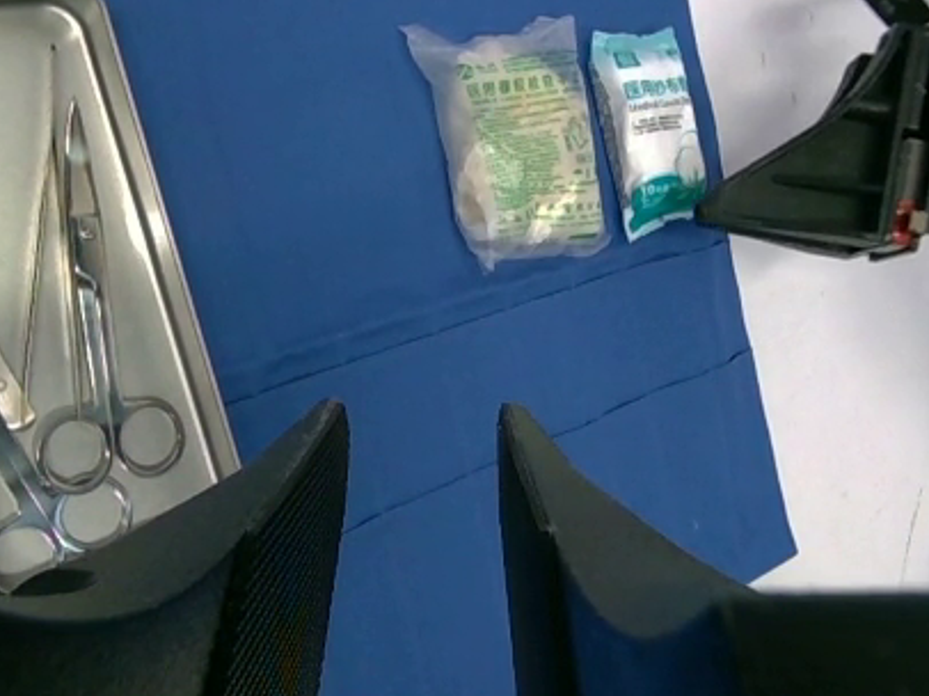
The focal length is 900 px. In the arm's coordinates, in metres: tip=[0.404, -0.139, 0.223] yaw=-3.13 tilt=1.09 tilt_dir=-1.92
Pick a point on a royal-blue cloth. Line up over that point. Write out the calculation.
Royal-blue cloth: pixel (282, 97)
Spot straight below the gripper: (113, 408)
Error right in the image ≈ 0.059 m
Error up in the image ≈ 0.125 m
Image right, in the arm's axes = (cos(yaw), sin(yaw)) = (cos(-3.13), sin(-3.13)) = (-1.000, -0.012)
Image up, in the arm's axes = (-sin(yaw), cos(yaw)) = (0.012, -1.000)
Move = error right × image right + error up × image up = 0.059 × (-1.000, -0.012) + 0.125 × (0.012, -1.000) = (-0.057, -0.126) m
Goal = tip + move = (0.404, -0.139) + (-0.057, -0.126) = (0.347, -0.265) m
Length of the move = √((-0.057)² + (-0.126)²) = 0.138 m
Lined up already (within 0.02 m)? 0.138 ≥ 0.02, so no
